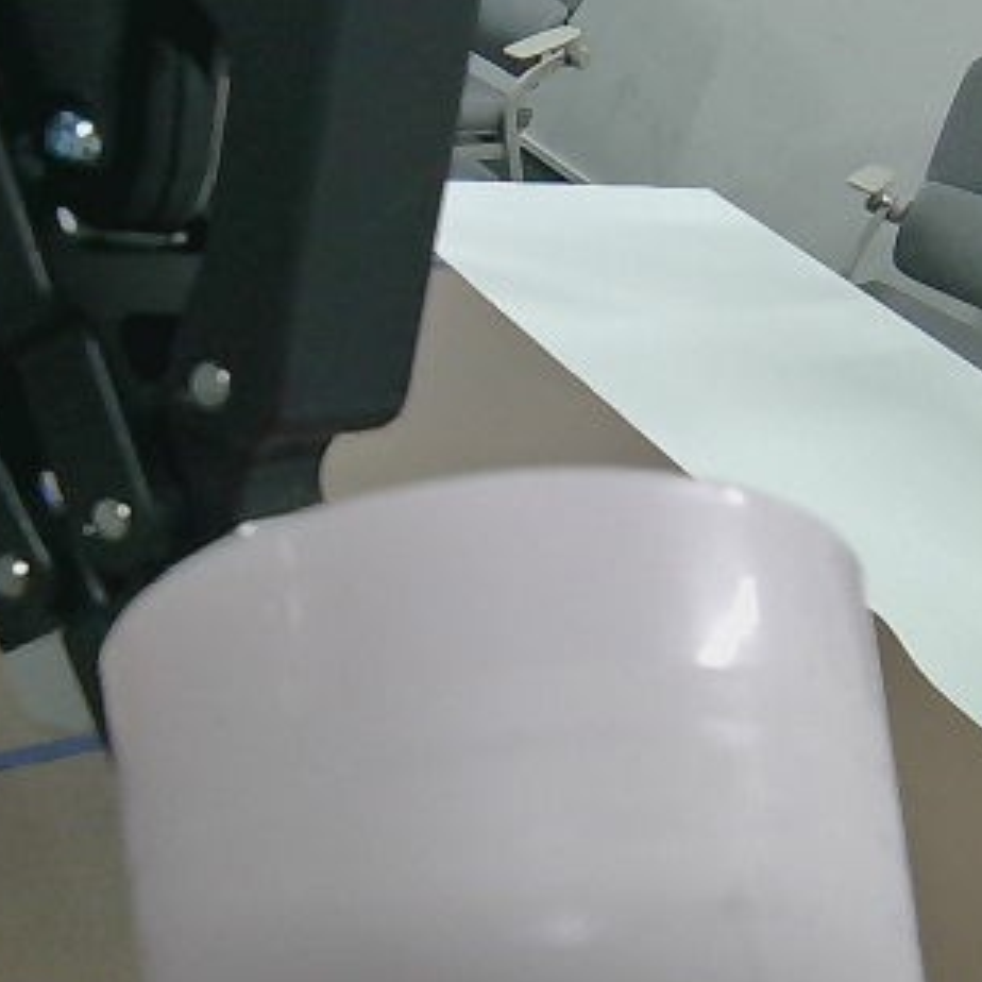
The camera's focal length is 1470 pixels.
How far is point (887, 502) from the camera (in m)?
1.233
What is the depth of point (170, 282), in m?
0.176
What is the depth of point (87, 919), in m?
0.524
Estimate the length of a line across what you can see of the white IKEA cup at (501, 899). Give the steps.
Real size ≈ 7.2 cm
Edge pixels: (142, 947), (904, 846)
Apparent size = √((904 − 142)² + (947 − 846)²) = 769 px
